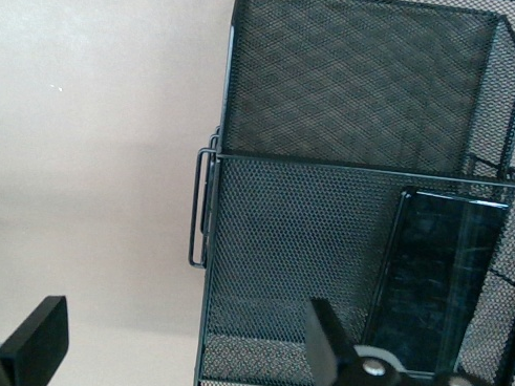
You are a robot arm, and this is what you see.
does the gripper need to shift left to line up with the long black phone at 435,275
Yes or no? No.
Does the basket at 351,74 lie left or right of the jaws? Right.
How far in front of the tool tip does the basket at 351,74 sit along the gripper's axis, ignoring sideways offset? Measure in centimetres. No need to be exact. Approximately 24 cm.
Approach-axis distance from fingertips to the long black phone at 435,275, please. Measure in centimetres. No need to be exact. Approximately 12 cm.
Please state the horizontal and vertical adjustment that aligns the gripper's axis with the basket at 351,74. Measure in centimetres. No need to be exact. Right by 14 cm and up by 12 cm.
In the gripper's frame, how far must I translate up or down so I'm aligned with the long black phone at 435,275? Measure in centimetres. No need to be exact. Down by 4 cm.
